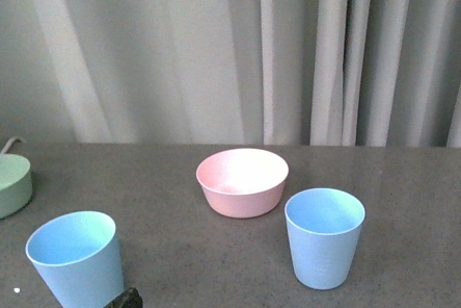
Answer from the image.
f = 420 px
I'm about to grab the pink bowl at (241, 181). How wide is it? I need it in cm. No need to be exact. 11
